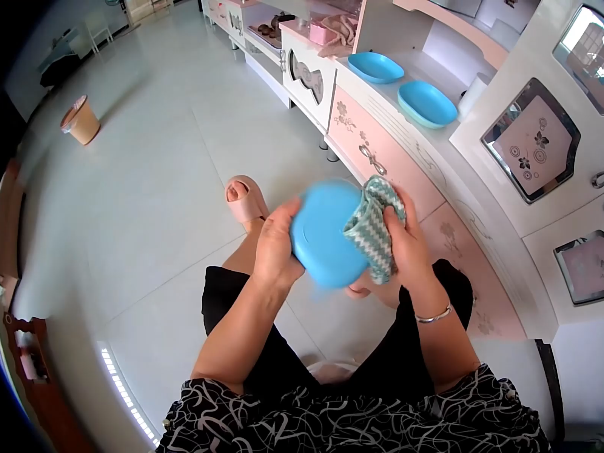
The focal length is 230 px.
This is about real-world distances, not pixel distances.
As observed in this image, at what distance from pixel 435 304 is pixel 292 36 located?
824 millimetres

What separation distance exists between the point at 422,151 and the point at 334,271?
1.101 feet

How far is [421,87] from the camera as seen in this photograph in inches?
15.44

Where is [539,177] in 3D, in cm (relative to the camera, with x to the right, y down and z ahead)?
(39.7, -8.6, 22.8)

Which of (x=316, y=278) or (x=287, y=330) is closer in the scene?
(x=316, y=278)

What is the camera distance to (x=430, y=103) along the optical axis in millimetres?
389

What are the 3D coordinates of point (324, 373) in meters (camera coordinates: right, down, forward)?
(0.043, 0.340, 0.456)

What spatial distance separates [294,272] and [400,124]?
1.248 feet

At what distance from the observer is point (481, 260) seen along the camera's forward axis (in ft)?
1.33

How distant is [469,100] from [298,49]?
0.56 meters

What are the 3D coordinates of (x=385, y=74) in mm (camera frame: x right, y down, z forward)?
(185, -362, 434)

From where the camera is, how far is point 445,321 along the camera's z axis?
0.23 meters

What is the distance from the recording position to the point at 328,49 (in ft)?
1.51

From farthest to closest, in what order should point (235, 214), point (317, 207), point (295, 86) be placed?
1. point (295, 86)
2. point (235, 214)
3. point (317, 207)

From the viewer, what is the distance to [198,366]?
252 mm

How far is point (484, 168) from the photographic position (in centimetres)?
35.1

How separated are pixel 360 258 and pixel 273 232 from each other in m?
0.11

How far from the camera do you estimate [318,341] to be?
65.3 cm

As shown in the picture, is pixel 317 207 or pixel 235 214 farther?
pixel 235 214

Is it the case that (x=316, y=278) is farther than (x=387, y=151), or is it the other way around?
(x=387, y=151)

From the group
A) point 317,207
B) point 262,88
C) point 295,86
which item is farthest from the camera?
point 262,88

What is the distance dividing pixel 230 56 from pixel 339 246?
5.005 ft

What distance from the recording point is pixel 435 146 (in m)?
0.38
